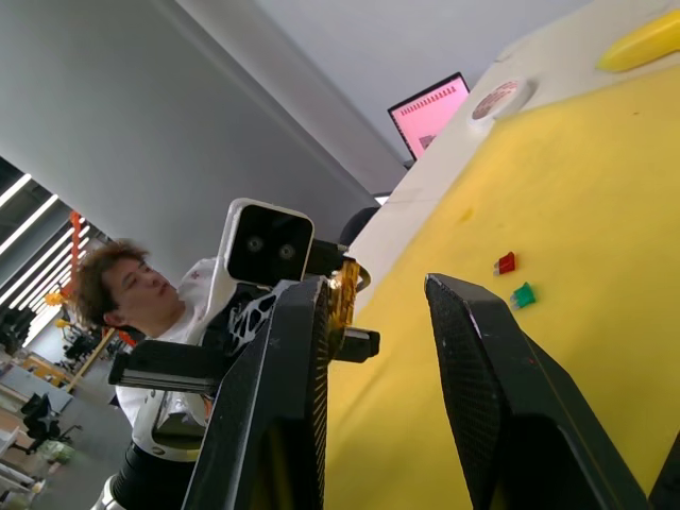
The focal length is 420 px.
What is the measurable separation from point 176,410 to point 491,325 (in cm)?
25.9

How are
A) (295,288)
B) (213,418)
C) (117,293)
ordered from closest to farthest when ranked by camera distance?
(213,418) → (295,288) → (117,293)

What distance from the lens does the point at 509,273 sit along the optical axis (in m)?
0.343

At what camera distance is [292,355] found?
66 millimetres

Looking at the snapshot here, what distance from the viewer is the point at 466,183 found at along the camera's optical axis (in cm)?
53.5

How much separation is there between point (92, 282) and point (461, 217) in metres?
0.796

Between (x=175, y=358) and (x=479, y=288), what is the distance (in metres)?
0.144

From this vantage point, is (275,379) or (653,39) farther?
(653,39)

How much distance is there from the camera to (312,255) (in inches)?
9.90

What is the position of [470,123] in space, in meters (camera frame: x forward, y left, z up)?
(0.680, -0.210, 0.210)

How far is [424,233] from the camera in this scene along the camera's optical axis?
0.526 metres

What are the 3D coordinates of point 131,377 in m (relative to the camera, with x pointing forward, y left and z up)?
(0.171, 0.086, -0.051)

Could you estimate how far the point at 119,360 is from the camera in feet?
0.568

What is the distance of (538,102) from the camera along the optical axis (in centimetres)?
58.3

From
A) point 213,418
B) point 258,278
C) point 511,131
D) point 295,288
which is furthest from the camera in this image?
point 511,131

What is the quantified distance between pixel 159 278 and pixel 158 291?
1.23 inches

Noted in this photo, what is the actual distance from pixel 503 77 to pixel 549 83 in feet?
0.572

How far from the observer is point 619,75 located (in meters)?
0.460

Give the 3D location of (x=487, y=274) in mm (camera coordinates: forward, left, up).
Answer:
(363, -127, -19)

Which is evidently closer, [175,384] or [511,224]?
[175,384]

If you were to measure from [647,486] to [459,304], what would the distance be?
173 millimetres

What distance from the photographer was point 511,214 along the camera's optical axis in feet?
1.320

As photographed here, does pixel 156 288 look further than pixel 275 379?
Yes
